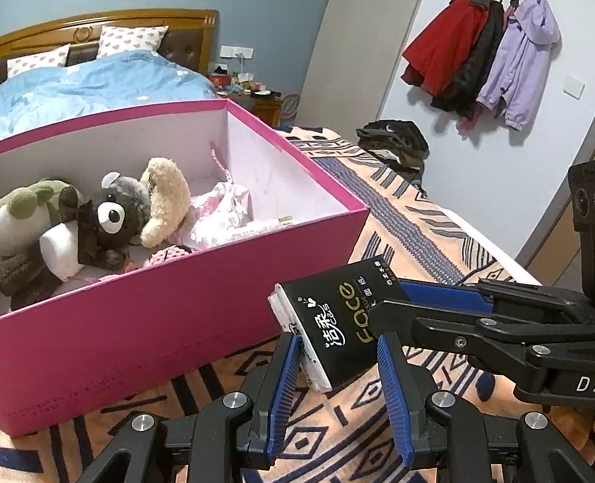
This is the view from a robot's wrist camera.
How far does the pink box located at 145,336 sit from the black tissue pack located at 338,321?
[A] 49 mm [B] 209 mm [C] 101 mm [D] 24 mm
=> [C] 101 mm
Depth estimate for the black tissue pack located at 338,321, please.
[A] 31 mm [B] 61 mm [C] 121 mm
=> [C] 121 mm
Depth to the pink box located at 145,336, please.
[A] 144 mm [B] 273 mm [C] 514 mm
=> [A] 144 mm
